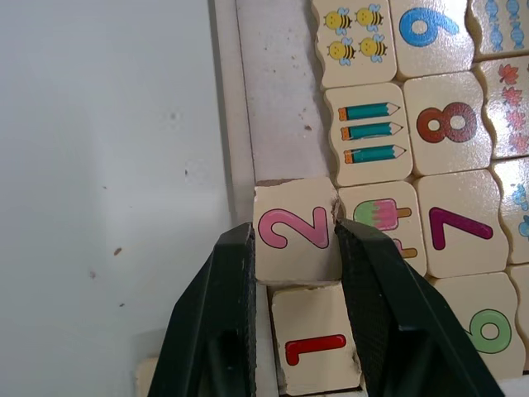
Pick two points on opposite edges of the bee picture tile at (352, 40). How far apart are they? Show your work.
True size ≈ 2.8 cm
Edges: (316, 45), (392, 36)
Size in the image = √((392 - 316)² + (45 - 36)²) = 77 px
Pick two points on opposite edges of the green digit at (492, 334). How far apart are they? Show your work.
True size ≈ 1.5 cm
Edges: (480, 312), (501, 350)
Size in the image = √((501 - 480)² + (350 - 312)²) = 43 px
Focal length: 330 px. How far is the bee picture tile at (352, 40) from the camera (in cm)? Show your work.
Depth = focal length × true size / size in the image = 330 × 2.8 / 77 = 12.0 cm
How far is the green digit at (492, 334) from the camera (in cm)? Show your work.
Depth = focal length × true size / size in the image = 330 × 1.5 / 43 = 11.5 cm
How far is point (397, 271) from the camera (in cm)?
6.9
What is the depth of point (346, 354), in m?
0.109
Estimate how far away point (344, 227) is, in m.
0.092
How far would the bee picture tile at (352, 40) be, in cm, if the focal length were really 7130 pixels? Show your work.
Depth = focal length × true size / size in the image = 7130 × 2.8 / 77 = 259.3 cm
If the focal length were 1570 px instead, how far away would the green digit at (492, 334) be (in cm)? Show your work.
Depth = focal length × true size / size in the image = 1570 × 1.5 / 43 = 54.8 cm
